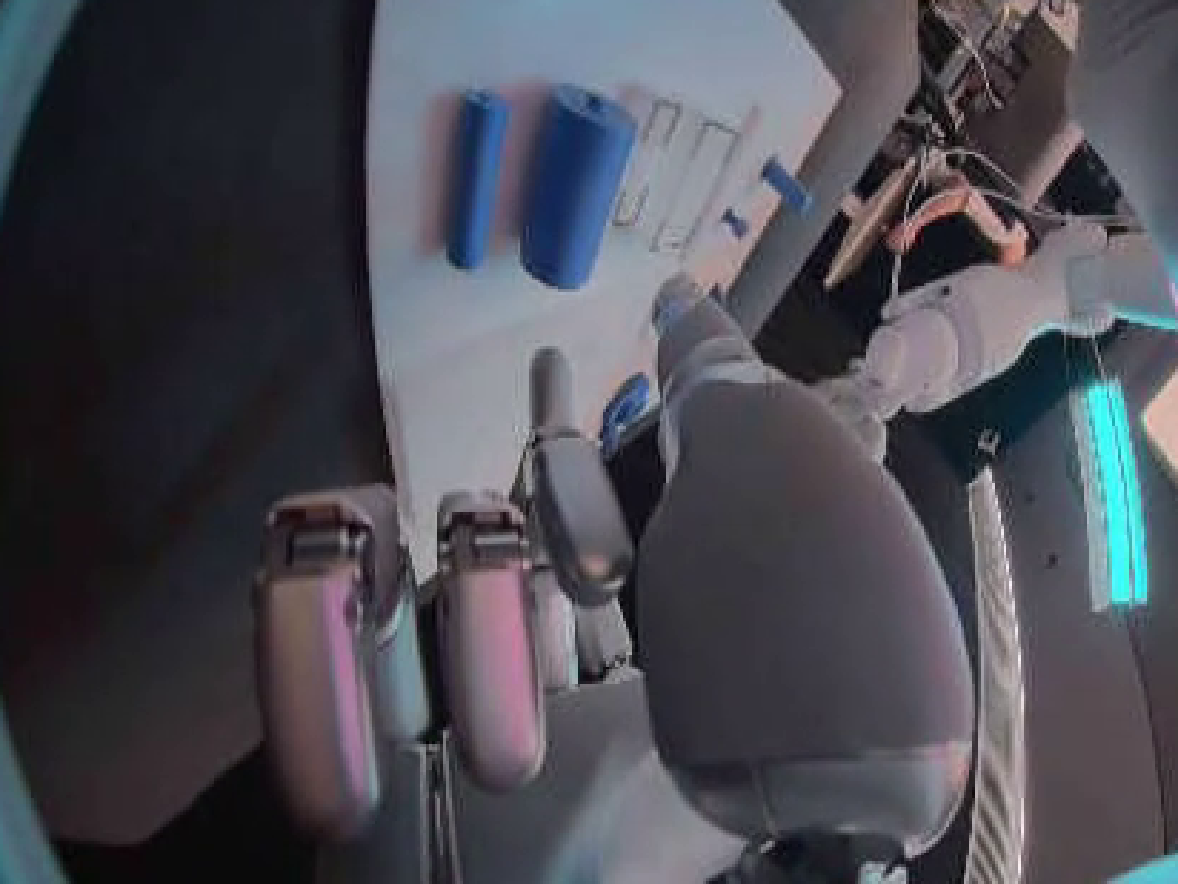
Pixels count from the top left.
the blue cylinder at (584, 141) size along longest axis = 62 mm
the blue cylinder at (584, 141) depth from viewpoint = 112 mm
